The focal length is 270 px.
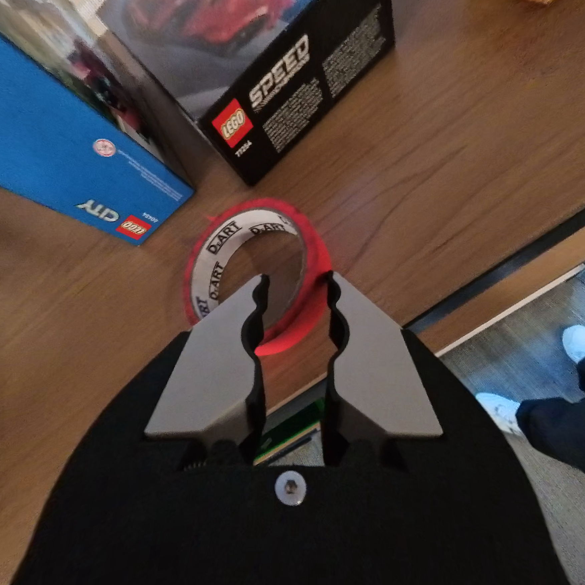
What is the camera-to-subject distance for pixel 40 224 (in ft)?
1.14

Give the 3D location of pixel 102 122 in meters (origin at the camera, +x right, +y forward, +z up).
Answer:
(-0.116, 0.172, 0.103)

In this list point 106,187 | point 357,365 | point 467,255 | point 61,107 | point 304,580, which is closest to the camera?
point 304,580

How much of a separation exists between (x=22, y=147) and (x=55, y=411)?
0.674 feet

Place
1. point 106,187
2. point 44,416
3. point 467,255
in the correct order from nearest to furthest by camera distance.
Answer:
point 467,255 < point 106,187 < point 44,416

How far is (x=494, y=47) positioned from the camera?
15.9cm

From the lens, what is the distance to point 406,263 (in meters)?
0.15

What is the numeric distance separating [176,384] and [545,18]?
25.9 centimetres

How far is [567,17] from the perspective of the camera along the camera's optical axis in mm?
146

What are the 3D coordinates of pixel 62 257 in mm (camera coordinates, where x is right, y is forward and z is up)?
(-249, 302, 37)

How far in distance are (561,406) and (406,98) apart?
83.6 cm

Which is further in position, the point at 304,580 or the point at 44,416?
the point at 44,416

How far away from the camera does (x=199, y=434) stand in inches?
2.47

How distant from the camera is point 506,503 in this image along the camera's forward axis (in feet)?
0.16

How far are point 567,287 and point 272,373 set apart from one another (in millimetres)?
1387

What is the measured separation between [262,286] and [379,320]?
53mm

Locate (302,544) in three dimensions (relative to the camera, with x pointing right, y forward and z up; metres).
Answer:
(0.002, 0.042, -0.041)

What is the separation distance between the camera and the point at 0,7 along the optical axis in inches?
5.82

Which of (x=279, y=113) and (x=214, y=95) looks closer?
(x=214, y=95)

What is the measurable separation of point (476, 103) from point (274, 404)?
208mm

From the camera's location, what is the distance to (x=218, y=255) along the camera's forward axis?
19.1cm

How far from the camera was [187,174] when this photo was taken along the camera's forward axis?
24.9 centimetres

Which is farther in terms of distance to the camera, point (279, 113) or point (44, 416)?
point (44, 416)
